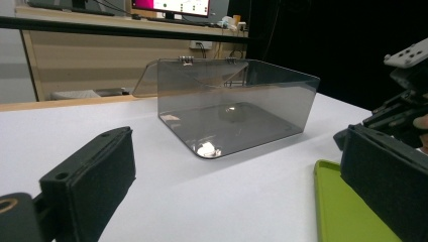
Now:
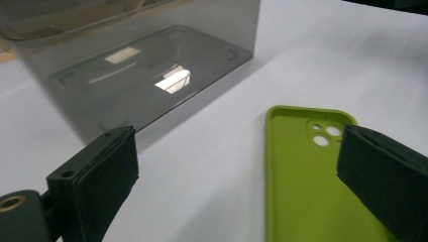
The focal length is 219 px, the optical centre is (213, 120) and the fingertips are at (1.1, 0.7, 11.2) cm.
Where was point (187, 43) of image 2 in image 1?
[255, 114]
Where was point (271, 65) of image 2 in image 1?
[315, 139]
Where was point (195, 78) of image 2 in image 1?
[261, 135]
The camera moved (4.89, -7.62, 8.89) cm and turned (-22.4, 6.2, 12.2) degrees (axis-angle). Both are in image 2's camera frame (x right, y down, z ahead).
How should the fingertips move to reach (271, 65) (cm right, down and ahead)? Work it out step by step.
In image 1: (315, 139)
Lens distortion: small
With the camera's turn undone = (315, 139) rotated by (22.4, -6.2, -12.2) degrees = (285, 32)
Disparity in y = 32 − 65 = -33 px
Pixels from centre = 32 − 120 = -88 px
Depth = (focal length × move down − pixels from centre × move ahead) ÷ disparity = (219 × (-7.62) − (-88) × 8.89) ÷ (-33) = (-1668.78 − (-782.32)) ÷ (-33) = -886.46 ÷ (-33) = 26.9 cm
Right of the camera = (x − centre x) × depth ÷ focal length = (271 − 213) × 26.9 ÷ 219 = 7.1 cm
Down from the camera = (y − centre y) × depth ÷ focal length = (65 − 120) × 26.9 ÷ 219 = -6.8 cm
Offset = (right, down, depth) − fingertips = (7.1, -6.8, 26.9) − (1.1, 0.7, 11.2) = (6.0, -7.5, 15.7) cm
Is that point where the fingertips would close? no
